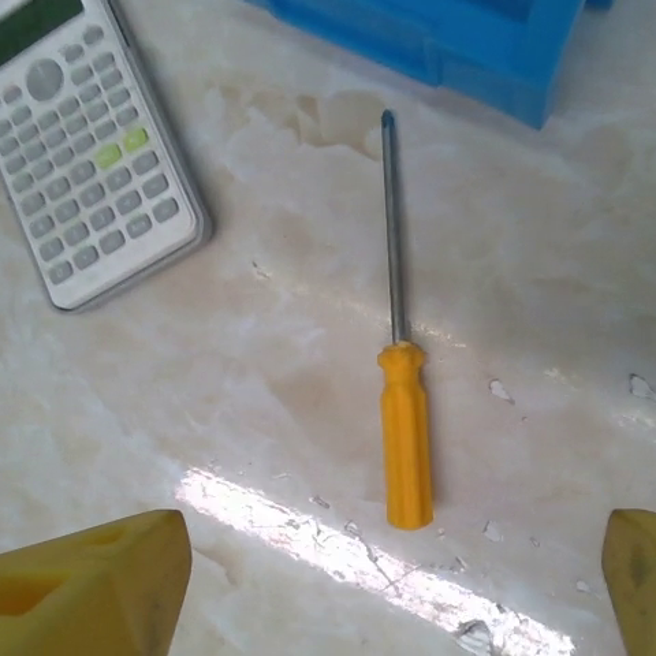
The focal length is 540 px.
Say someone nudges the calculator straight toward the middle of the picture. Would it slide right or left? Format: JSON
Answer:
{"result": "right"}
If x were measured leftward from the right edge, which of the calculator and the image centre would have the higher x, the centre or the object? Format: JSON
Answer:
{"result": "the object"}
